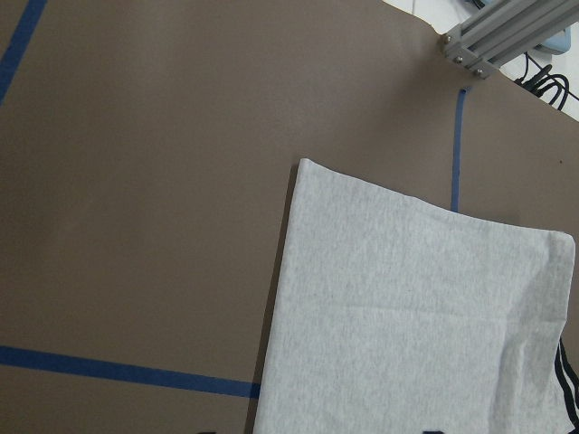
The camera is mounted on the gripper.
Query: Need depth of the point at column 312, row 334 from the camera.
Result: 32.7 centimetres
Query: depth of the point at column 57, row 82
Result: 28.3 centimetres
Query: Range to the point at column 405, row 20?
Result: 46.0 centimetres
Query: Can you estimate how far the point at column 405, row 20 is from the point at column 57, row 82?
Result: 35.8 centimetres
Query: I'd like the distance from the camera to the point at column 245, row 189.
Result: 32.9 centimetres
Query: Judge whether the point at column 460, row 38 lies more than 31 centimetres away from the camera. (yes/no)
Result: yes
